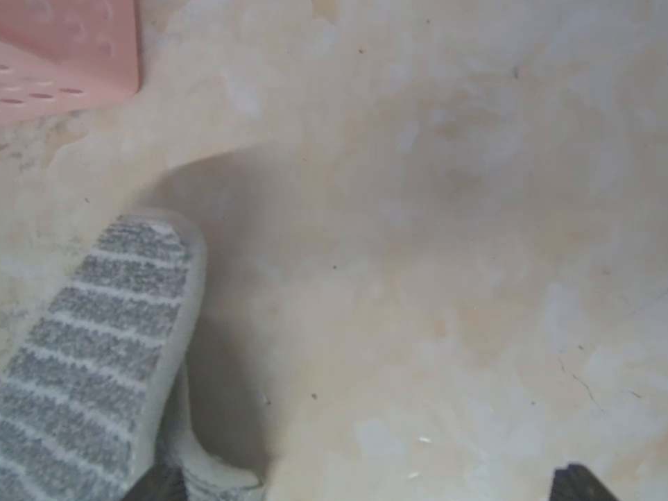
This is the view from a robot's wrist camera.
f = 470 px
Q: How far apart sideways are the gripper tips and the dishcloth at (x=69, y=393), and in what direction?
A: Left by 11.1 centimetres.
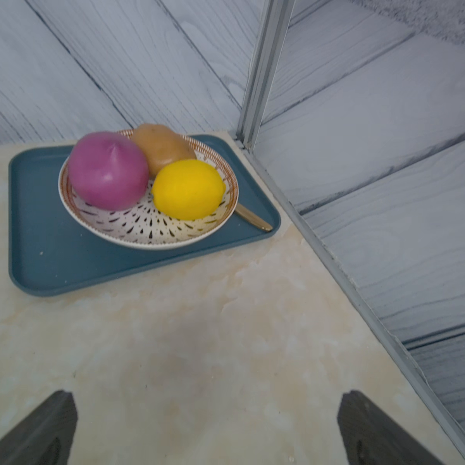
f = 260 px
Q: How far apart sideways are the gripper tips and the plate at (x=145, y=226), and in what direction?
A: Left by 7.9 centimetres.
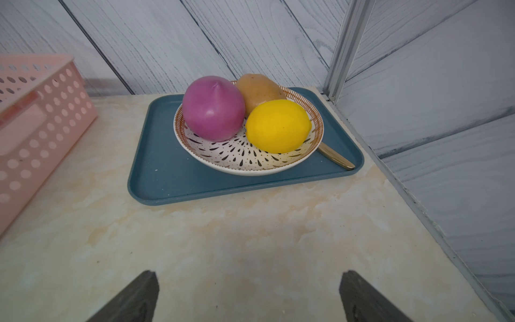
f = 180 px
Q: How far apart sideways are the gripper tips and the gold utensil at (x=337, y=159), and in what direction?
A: Right by 11.0 centimetres.
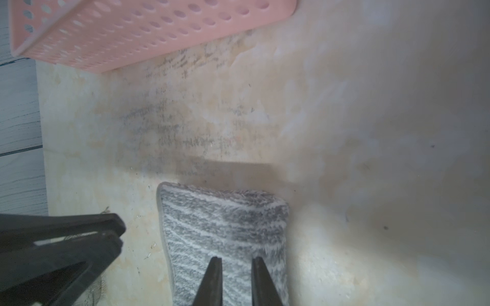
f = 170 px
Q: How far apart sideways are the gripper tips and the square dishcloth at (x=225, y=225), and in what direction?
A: Left by 1.2 centimetres.
